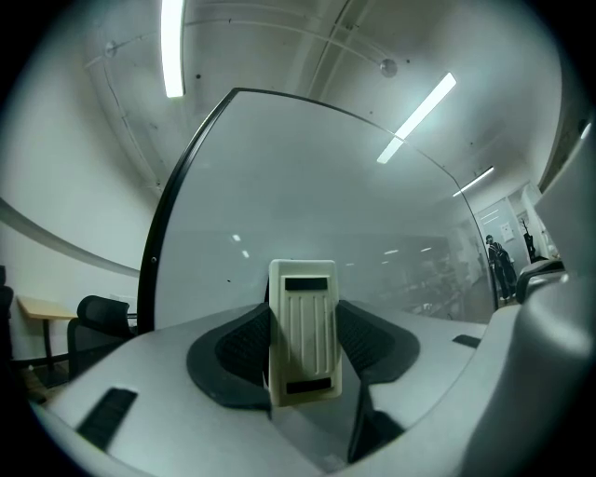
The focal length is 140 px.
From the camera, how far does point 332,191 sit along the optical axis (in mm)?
196

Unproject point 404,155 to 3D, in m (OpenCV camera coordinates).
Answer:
(0.350, -0.268, 0.367)

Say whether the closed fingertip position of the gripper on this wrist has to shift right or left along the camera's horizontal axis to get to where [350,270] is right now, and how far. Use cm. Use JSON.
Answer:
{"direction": "right", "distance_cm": 5.2}

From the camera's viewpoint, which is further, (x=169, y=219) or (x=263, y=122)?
(x=263, y=122)

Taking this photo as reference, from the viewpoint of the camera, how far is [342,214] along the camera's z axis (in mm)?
185

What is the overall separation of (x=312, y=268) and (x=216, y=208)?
0.120 m

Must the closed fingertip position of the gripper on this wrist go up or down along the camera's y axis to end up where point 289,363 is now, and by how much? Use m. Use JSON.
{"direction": "down", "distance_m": 0.036}

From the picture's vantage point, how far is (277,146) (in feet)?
0.659

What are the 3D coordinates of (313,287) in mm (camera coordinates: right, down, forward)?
(10, 39, 101)

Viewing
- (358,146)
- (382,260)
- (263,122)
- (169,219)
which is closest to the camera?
(169,219)

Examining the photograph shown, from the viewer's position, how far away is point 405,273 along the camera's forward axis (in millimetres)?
182

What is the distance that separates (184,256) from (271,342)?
110 millimetres

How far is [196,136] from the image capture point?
0.165 metres

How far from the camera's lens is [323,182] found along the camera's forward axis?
0.649 ft

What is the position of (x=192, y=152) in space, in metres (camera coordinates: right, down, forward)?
(-0.154, -0.119, 0.155)

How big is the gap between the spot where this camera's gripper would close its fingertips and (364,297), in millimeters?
82

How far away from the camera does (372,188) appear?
22.8 centimetres

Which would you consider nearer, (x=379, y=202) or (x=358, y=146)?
(x=379, y=202)

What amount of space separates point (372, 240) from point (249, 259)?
0.160 metres

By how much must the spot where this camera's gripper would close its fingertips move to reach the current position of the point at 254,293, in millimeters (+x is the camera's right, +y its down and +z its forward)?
(-50, 0, 12)

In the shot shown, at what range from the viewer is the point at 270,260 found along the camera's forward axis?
0.137 m

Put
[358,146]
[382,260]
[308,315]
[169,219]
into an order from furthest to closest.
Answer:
1. [358,146]
2. [382,260]
3. [169,219]
4. [308,315]

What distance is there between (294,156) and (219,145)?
117 mm

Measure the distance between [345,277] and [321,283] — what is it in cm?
6.2

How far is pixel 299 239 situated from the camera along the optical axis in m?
0.154

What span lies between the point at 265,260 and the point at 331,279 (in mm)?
67

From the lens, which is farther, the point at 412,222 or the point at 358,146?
the point at 358,146
